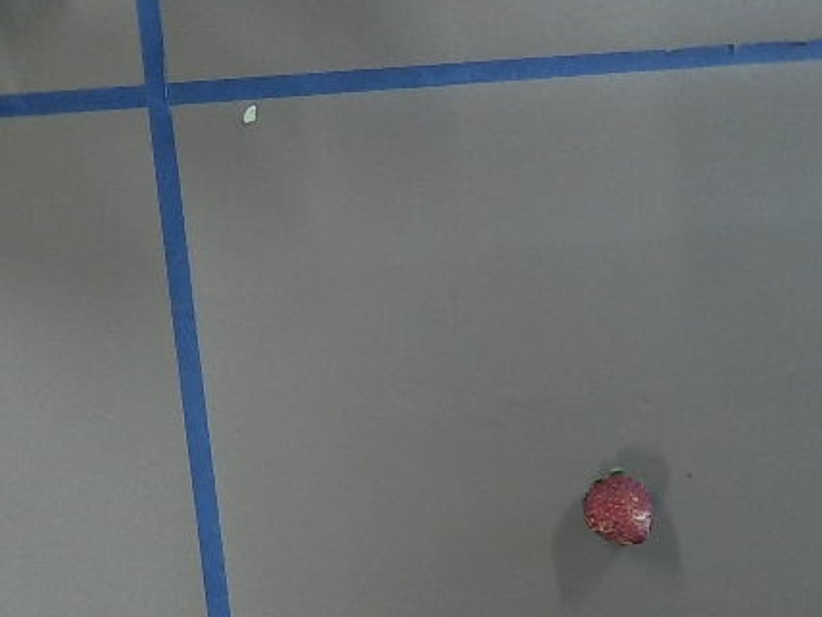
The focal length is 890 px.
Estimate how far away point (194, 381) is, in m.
0.394
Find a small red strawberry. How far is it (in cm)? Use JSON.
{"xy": [619, 500], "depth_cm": 38.9}
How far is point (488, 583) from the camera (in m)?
0.411
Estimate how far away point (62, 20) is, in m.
0.385
